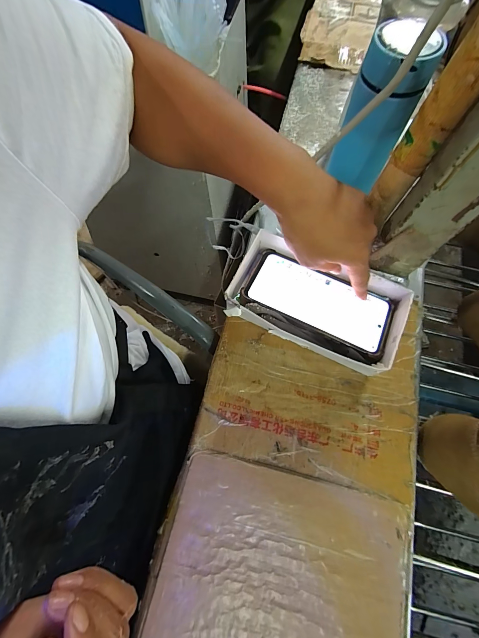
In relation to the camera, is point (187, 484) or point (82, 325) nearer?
point (82, 325)

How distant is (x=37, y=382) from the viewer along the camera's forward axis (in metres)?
0.179

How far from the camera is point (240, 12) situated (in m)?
0.597

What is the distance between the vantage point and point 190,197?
65.9cm

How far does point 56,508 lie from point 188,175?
23.26 inches

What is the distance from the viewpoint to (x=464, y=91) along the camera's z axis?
0.188 meters

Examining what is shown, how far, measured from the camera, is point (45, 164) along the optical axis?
0.162 m

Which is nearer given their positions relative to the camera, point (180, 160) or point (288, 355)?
point (180, 160)

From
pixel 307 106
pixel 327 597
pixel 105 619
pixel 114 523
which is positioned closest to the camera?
pixel 105 619

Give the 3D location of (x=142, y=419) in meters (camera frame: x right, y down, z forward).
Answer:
(-0.109, 0.114, 0.325)

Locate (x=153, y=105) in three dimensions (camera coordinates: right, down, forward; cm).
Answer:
(-7.4, -18.5, 25.0)

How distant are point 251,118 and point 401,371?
0.307 meters

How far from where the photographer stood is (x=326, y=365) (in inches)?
13.22

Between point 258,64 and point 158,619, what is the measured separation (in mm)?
1138

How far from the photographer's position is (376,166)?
0.314 metres

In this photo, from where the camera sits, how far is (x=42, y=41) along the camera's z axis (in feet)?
0.505

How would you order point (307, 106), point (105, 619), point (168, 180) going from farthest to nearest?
point (168, 180), point (307, 106), point (105, 619)

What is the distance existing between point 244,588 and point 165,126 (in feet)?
1.388

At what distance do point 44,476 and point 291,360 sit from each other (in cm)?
24.7

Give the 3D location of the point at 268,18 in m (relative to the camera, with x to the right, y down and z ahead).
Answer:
(0.081, -0.833, 0.797)

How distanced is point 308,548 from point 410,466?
134 mm

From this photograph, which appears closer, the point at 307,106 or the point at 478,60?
the point at 478,60

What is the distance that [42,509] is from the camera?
20.7 centimetres
